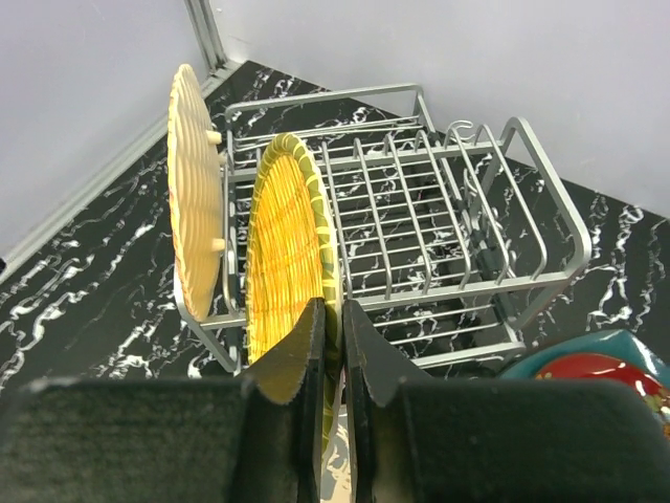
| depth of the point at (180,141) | 22.3 centimeters |
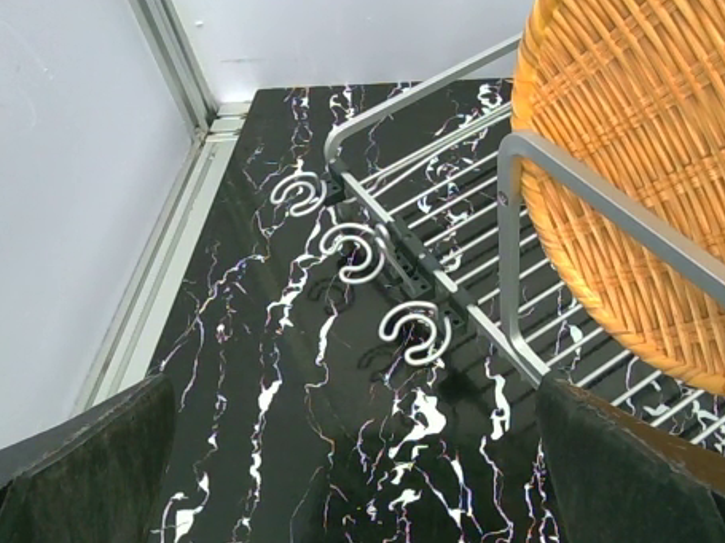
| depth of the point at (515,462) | 41.7 centimeters |
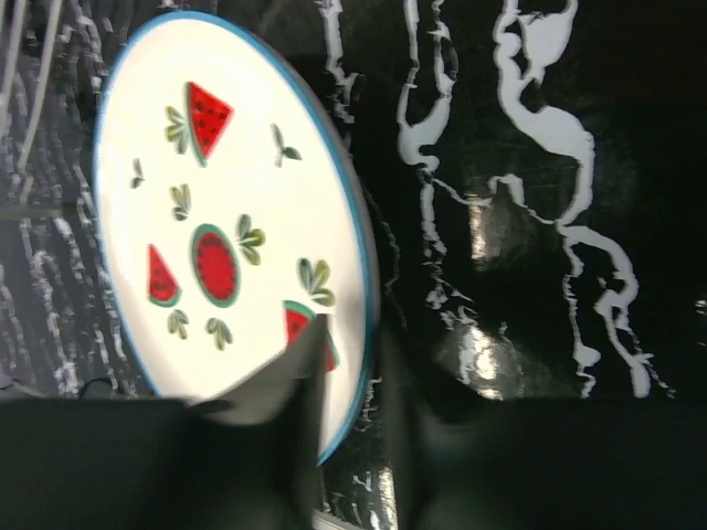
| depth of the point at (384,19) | 15.6 centimeters |
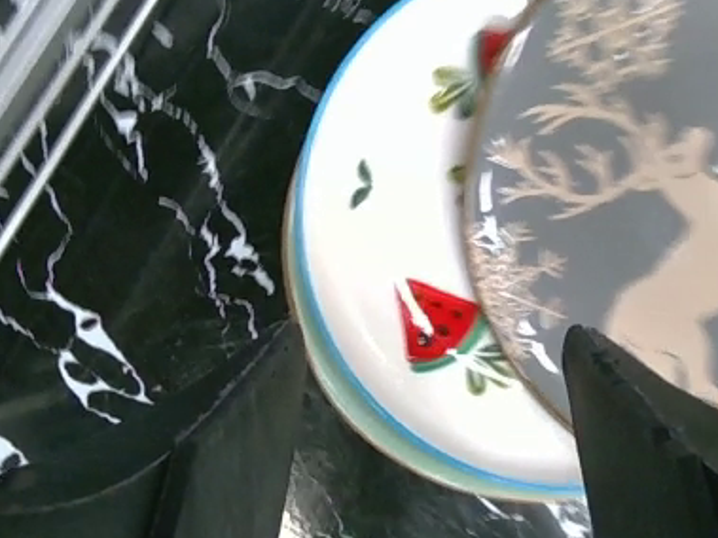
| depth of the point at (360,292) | 27.6 centimeters |
